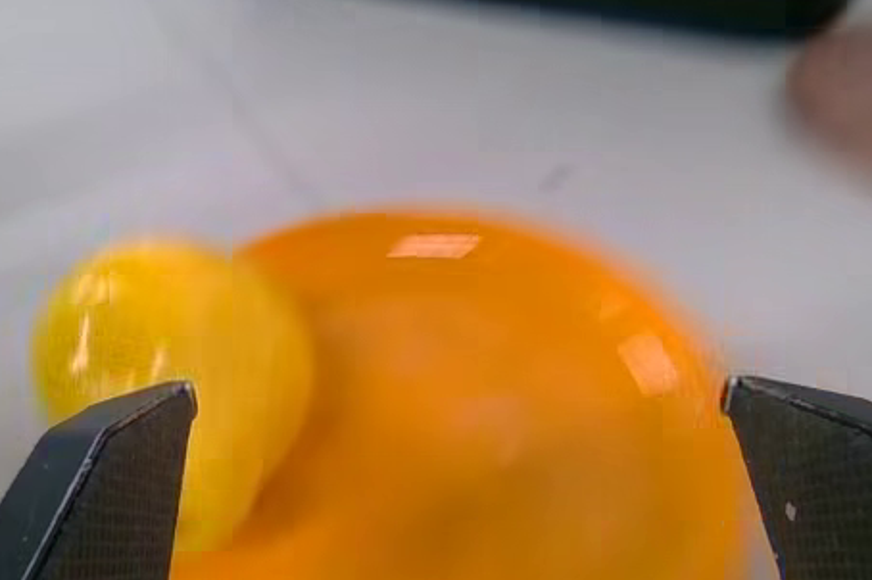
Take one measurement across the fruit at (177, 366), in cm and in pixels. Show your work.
Real span: about 7.8 cm
Endpoints: (80, 266), (275, 467)
Span in the image = sqrt((275 - 80)^2 + (467 - 266)^2) = 280 px
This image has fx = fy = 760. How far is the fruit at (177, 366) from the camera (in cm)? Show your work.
Distance = focal length * real span / span in the image = 760 * 7.8 / 280 = 21.2 cm
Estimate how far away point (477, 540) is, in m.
0.215
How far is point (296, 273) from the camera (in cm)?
28.4
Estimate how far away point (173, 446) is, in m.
0.096
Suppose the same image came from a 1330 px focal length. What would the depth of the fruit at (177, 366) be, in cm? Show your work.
Distance = focal length * real span / span in the image = 1330 * 7.8 / 280 = 37.0 cm
